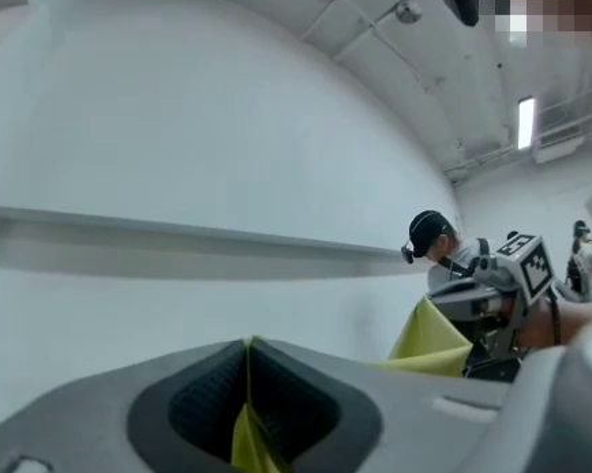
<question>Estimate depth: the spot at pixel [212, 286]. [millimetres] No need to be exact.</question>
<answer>658 millimetres</answer>
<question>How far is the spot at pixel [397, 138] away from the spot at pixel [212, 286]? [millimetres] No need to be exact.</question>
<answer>2197 millimetres</answer>
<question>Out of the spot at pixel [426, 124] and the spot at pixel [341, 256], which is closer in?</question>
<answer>The spot at pixel [341, 256]</answer>
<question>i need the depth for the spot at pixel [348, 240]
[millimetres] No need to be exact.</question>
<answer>961 millimetres</answer>
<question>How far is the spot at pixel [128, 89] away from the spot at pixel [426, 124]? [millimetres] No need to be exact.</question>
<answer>3104 millimetres</answer>
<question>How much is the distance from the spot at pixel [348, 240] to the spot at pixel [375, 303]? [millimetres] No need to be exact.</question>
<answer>597 millimetres</answer>
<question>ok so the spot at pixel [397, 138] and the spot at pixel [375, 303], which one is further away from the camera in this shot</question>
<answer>The spot at pixel [397, 138]</answer>
